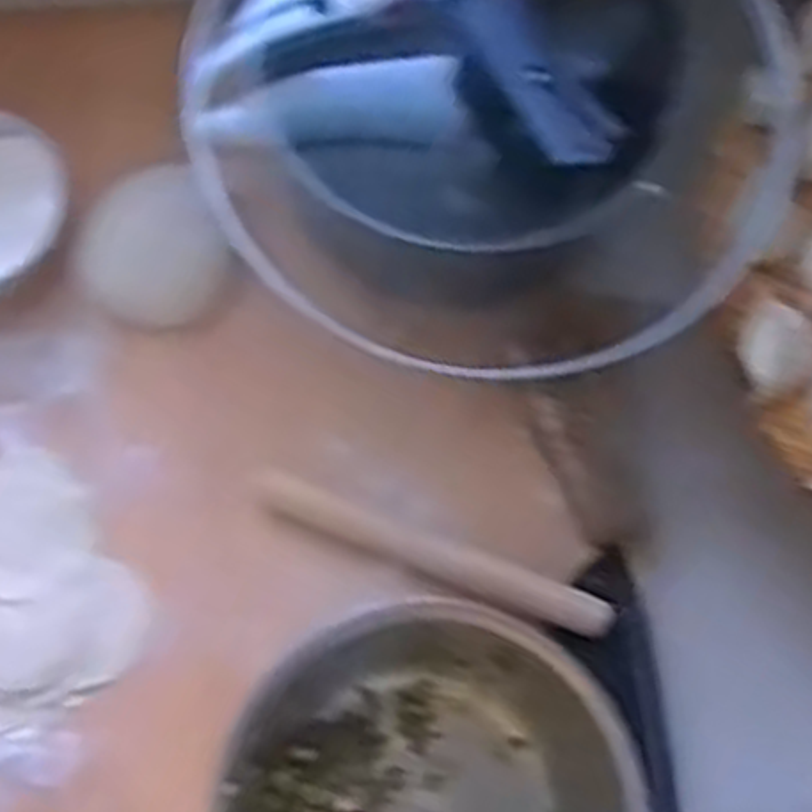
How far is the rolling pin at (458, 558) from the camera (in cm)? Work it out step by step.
Edge pixels: (256, 487), (611, 627)
Actual size ≈ 22.3 cm
Size in pixels = √((611 − 256)² + (627 − 487)²) = 382 px
Focal length ≈ 1300 px
Depth = focal length × actual size ÷ size in pixels = 1300 × 22.3 ÷ 382 = 75.9 cm
